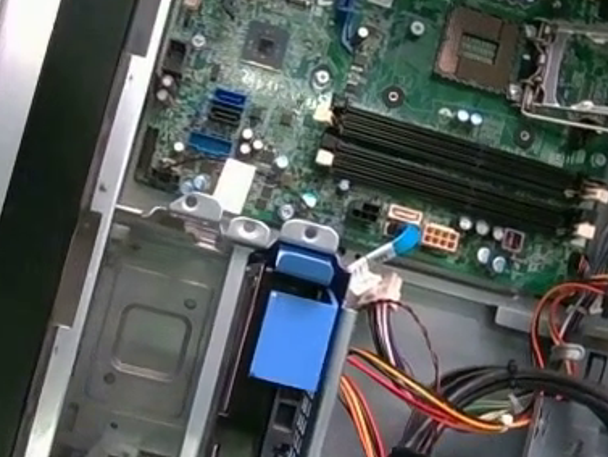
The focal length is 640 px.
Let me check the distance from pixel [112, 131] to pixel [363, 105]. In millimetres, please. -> 187
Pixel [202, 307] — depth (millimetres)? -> 332
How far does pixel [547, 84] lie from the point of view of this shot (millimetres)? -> 342
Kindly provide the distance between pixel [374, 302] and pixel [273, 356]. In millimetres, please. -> 153
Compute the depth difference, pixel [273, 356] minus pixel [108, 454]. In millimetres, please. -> -120
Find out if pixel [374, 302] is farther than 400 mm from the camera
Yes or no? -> no
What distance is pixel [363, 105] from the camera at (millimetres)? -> 336
